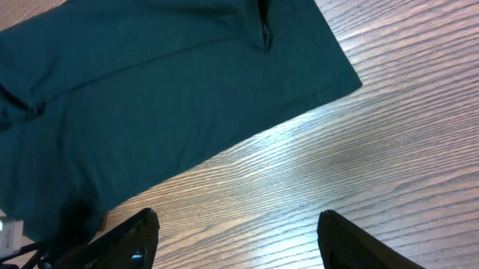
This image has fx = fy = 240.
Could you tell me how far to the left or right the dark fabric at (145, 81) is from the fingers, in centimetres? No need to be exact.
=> left 13
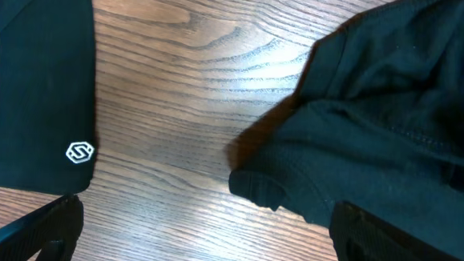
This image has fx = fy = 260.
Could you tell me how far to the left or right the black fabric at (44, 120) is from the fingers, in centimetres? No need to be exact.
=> left 13
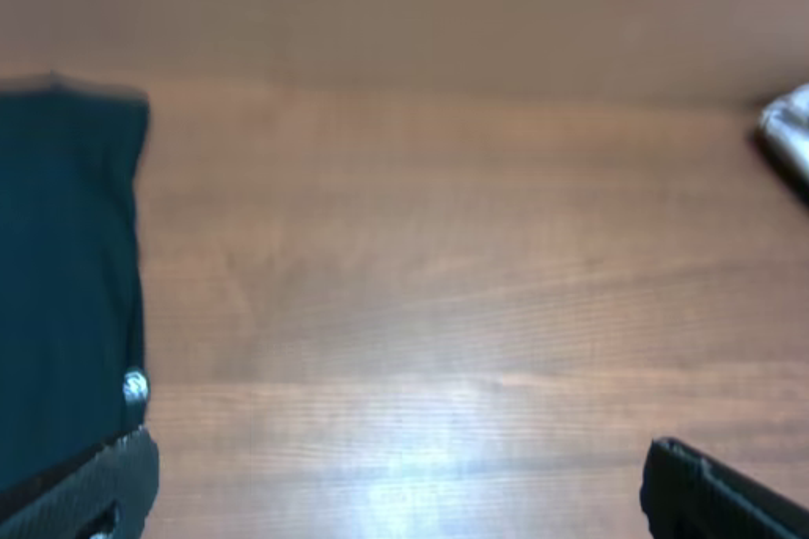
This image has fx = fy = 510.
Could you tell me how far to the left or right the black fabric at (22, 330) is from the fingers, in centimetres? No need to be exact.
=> left 29
